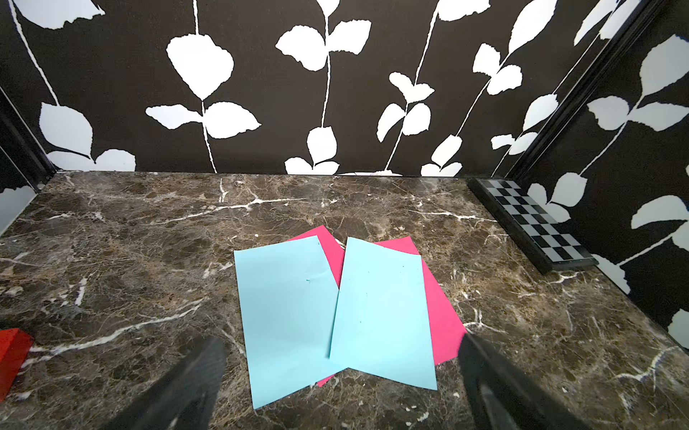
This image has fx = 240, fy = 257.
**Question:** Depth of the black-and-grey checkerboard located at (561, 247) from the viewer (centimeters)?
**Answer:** Close to 54.1 centimeters.

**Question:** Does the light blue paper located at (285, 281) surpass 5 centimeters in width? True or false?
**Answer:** true

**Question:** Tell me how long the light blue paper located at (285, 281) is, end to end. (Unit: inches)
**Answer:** I make the light blue paper located at (285, 281) about 8.2 inches.

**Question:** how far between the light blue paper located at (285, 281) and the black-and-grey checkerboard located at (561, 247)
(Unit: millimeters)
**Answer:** Just about 605 millimeters.

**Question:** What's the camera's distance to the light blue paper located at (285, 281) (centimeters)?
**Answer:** Depth: 38.7 centimeters.

